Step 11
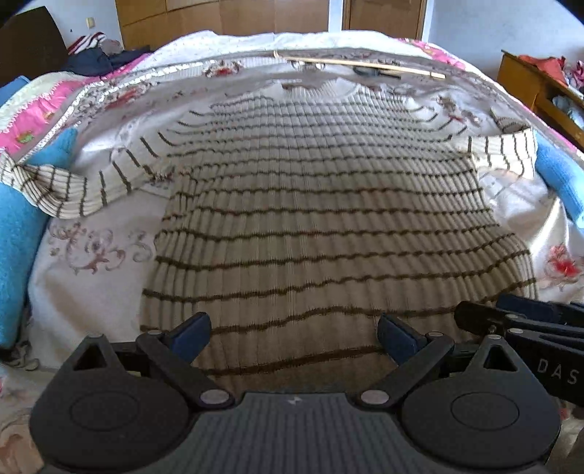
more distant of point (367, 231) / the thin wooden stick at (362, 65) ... the thin wooden stick at (362, 65)
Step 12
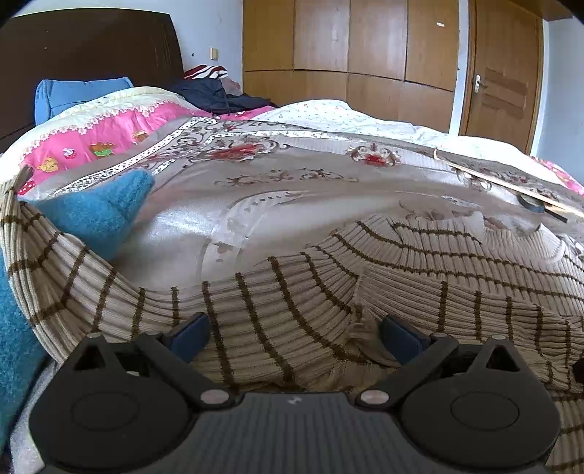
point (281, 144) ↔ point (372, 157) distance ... 18.1 cm
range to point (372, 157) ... 48.2 cm
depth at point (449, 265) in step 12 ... 20.0 cm
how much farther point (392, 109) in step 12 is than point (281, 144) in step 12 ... 122.9 cm
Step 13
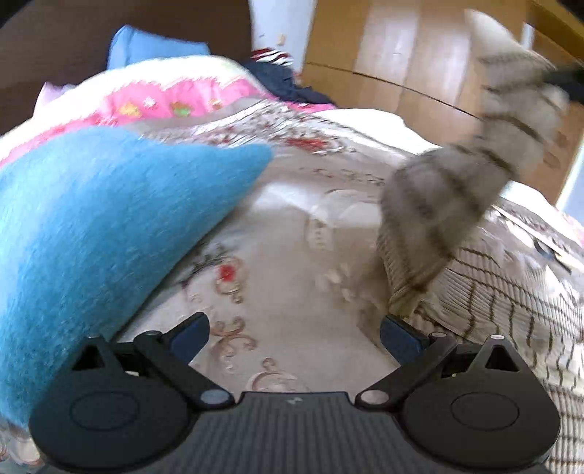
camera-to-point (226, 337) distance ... 16.0 cm
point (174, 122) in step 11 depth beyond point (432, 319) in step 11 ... 17.5 cm
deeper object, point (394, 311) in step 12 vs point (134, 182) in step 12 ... point (134, 182) in step 12
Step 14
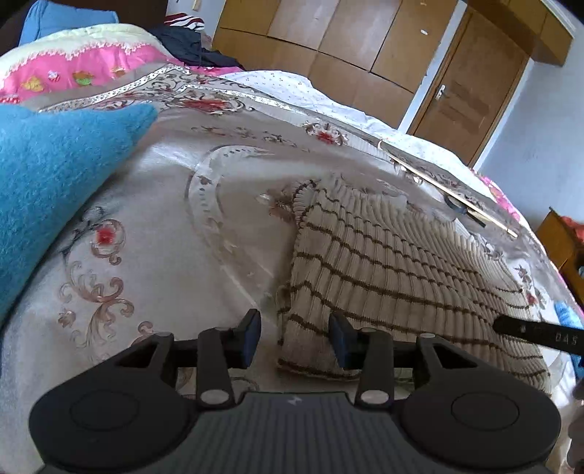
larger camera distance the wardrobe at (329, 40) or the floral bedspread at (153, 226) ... the wardrobe
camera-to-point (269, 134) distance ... 45.8 cm
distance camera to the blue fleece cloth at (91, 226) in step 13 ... 13.0 cm
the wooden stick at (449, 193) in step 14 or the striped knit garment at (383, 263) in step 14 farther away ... the wooden stick
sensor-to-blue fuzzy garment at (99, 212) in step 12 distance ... 16.4 cm
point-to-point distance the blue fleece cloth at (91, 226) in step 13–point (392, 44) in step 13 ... 224.4 cm
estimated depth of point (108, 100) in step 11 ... 51.1 cm
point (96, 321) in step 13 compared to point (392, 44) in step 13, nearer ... point (96, 321) in step 13
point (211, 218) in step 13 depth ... 21.2 cm
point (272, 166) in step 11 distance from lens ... 27.0 cm
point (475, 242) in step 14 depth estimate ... 36.0 cm
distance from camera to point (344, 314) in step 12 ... 15.9 cm
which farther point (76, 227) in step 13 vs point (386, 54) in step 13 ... point (386, 54) in step 13
